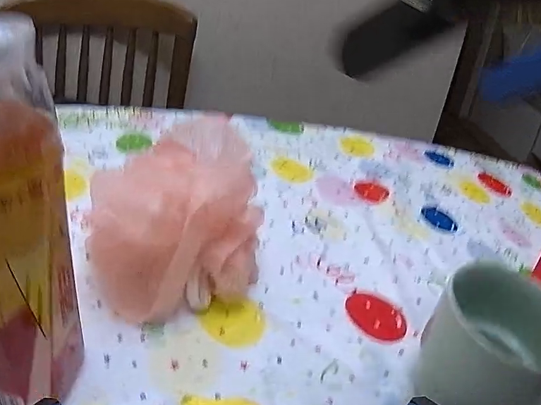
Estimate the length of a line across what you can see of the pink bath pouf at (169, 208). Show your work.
True span ≈ 11.0 cm
Edge pixels: (158, 141), (188, 310)
Apparent span = √((188 − 158)² + (310 − 141)²) = 172 px
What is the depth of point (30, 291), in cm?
21.0
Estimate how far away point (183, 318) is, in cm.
33.1
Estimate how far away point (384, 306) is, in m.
0.369
